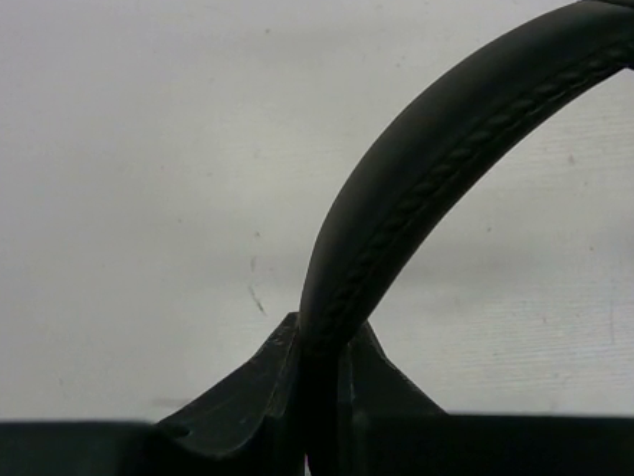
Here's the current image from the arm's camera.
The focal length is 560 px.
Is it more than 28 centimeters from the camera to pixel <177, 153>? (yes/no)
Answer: yes
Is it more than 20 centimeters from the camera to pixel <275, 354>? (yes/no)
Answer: no
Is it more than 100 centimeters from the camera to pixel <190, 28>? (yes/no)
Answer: no
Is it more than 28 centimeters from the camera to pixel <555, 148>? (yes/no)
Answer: yes
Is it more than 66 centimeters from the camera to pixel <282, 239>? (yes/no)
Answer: no
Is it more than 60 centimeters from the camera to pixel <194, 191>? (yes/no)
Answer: no
